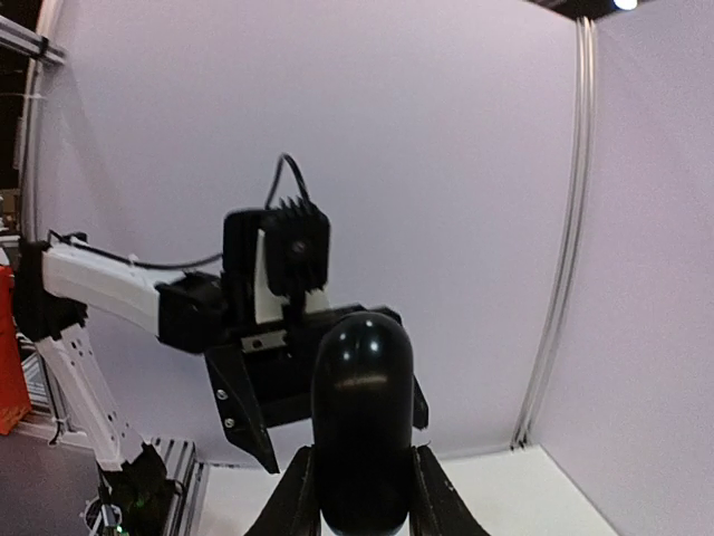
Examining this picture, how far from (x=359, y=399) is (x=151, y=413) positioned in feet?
2.421

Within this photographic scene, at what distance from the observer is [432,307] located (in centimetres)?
68.2

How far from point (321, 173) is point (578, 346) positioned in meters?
0.590

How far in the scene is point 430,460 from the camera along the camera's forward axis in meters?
0.081

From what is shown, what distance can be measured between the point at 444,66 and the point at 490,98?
102 millimetres

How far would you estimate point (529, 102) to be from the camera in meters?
0.625

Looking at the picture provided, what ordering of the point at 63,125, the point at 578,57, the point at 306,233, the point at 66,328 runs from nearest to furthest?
the point at 306,233 < the point at 66,328 < the point at 63,125 < the point at 578,57

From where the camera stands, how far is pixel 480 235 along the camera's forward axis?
0.667 m

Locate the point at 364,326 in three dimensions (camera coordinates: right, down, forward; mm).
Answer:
(1, 12, 78)

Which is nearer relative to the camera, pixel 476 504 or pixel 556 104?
pixel 476 504

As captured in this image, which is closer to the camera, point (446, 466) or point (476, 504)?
point (476, 504)

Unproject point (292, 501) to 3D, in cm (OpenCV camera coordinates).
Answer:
(-1.3, 4.7, 6.6)

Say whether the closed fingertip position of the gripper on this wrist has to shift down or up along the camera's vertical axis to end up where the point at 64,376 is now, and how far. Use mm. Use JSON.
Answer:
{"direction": "down", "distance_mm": 82}

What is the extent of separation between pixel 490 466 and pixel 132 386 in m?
0.723

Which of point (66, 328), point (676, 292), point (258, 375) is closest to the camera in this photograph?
point (258, 375)

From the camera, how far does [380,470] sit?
0.242ft

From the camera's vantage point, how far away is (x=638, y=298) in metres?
0.520

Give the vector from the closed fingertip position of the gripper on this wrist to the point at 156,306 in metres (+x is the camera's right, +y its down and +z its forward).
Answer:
(-0.181, -0.018, 0.213)

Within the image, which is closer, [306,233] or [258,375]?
[306,233]

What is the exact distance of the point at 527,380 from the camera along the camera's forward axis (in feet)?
2.525

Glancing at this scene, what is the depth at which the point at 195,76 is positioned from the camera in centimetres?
51.7

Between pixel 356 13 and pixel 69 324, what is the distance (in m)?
0.623

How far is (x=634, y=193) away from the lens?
1.757ft

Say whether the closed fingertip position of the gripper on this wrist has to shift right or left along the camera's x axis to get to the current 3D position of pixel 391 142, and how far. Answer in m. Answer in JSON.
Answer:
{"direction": "right", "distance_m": 0.052}

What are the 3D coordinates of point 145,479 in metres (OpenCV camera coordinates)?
(-0.286, 0.285, 0.401)

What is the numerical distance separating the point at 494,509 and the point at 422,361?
0.317 m

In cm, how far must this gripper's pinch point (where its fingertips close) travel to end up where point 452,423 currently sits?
74.6
